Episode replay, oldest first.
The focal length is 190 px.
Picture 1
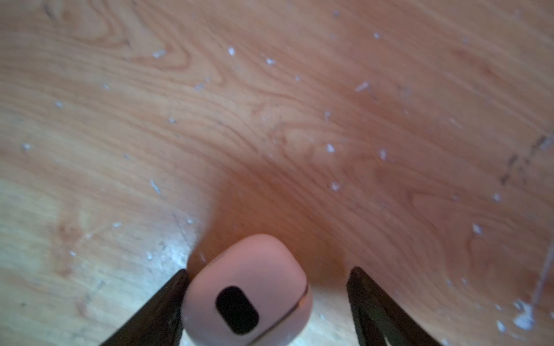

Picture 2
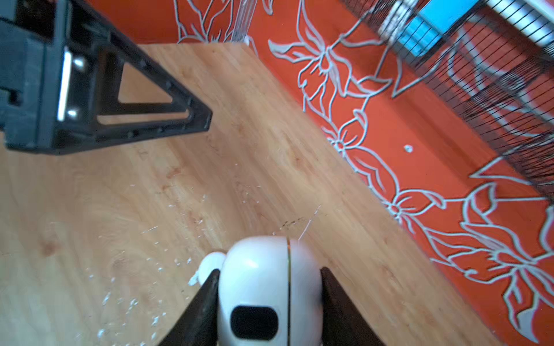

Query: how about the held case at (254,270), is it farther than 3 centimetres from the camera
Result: Yep.
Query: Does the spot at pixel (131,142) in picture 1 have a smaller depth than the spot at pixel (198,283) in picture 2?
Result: Yep.
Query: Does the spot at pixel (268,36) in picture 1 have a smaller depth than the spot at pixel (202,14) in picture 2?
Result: Yep.
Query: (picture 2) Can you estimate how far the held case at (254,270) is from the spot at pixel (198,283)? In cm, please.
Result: 25.6 centimetres.
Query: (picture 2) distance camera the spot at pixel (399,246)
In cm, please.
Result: 49.5 centimetres.
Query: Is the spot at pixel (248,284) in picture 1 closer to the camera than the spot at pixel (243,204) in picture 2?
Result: Yep.
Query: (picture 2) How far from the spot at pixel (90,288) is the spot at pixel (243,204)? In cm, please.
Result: 22.6 centimetres.
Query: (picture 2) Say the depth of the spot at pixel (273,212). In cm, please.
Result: 39.2 centimetres.
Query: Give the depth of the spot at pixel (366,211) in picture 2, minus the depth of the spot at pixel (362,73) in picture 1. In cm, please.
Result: 41.3 centimetres.
